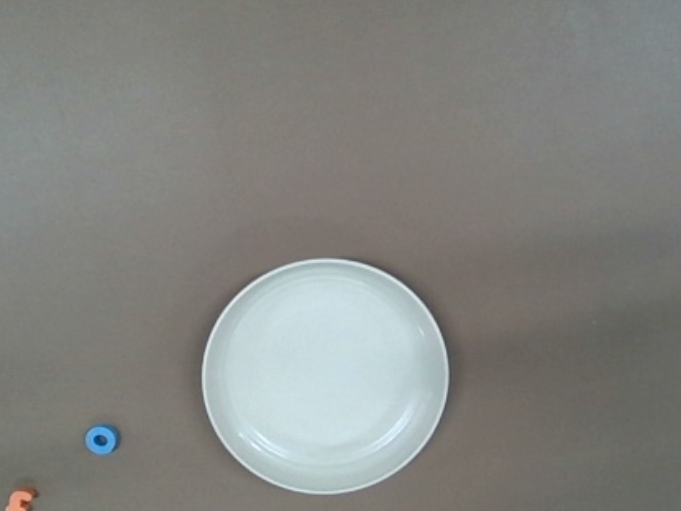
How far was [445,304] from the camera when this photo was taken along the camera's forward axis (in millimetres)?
525

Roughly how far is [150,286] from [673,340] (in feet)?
1.450

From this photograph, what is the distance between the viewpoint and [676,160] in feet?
1.692

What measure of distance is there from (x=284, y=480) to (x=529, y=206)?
30.4 centimetres

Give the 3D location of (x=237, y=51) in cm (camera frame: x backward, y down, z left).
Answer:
(-49.1, -15.3, 7.8)

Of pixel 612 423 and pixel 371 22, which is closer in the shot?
pixel 371 22

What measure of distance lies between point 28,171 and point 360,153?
0.258 metres

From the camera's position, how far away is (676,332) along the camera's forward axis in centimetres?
53.6

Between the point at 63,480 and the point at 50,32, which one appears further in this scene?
the point at 63,480

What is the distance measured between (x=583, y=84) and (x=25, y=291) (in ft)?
1.550

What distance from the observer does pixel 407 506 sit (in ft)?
1.800

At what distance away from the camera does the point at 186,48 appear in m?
0.489

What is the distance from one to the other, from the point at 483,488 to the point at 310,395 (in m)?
0.177

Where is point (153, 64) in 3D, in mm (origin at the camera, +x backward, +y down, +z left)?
(-489, -143, 141)

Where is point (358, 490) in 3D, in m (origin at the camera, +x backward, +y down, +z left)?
(-0.546, 0.207, -0.016)

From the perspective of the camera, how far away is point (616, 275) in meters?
0.527

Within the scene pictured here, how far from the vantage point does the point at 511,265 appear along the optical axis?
0.522 meters

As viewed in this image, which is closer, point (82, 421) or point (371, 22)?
point (371, 22)

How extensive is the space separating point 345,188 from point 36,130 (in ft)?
0.791

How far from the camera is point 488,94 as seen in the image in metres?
0.503

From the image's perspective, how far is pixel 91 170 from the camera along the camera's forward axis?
0.498 meters
